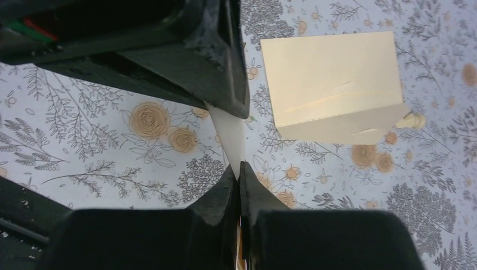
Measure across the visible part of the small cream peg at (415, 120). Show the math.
True size: about 3.4 cm
Edges: (401, 120), (425, 121)
Size in pixels = sqrt((425 - 401)^2 + (121 - 120)^2) = 24 px
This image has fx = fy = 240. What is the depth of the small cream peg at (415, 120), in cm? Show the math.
Distance from the camera = focal length * true size / size in pixels = 240 * 3.4 / 24 = 34.0 cm
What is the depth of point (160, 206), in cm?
26.2
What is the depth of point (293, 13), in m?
0.314
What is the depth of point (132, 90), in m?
0.083
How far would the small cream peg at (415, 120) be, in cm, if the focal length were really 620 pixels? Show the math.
Distance from the camera = focal length * true size / size in pixels = 620 * 3.4 / 24 = 87.8 cm
